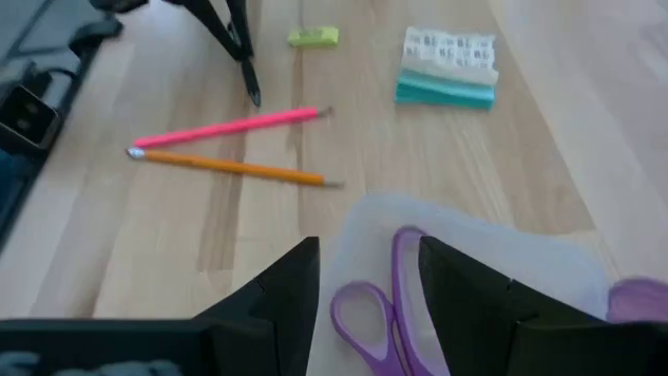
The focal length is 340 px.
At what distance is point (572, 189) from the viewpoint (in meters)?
0.23

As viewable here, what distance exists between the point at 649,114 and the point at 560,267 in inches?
5.81

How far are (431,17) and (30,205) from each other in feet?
1.30

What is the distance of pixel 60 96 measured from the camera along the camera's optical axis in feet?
1.12

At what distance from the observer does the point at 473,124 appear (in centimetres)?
26.5

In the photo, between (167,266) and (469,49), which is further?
(469,49)

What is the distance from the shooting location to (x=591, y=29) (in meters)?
0.30

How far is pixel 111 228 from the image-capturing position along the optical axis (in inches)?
10.20

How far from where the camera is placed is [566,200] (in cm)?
22.4

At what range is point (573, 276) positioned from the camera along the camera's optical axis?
0.655ft

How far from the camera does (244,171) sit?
0.879ft

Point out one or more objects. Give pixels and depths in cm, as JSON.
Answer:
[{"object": "purple scissors", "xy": [395, 305], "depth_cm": 19.8}]

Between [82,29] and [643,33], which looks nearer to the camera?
[643,33]

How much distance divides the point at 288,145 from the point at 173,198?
3.89 inches

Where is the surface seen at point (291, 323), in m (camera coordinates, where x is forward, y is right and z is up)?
(0.068, -0.008, -0.027)

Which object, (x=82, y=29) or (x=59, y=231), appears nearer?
(x=59, y=231)

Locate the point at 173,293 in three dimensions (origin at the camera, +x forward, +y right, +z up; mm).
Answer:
(227, -107, -70)

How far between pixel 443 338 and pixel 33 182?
1.171ft
